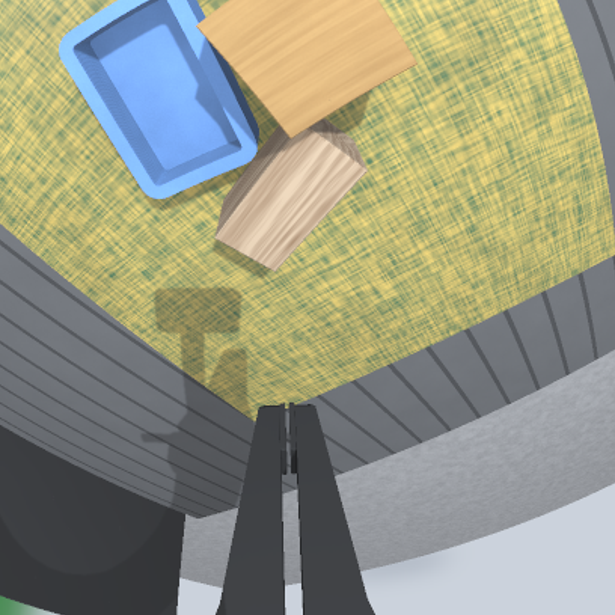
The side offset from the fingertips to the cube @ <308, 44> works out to 0.01 m right.
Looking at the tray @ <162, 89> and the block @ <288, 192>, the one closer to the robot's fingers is the block.
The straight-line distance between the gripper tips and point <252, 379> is 0.26 m.
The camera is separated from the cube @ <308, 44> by 0.13 m.
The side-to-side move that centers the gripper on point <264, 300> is 0.01 m left.
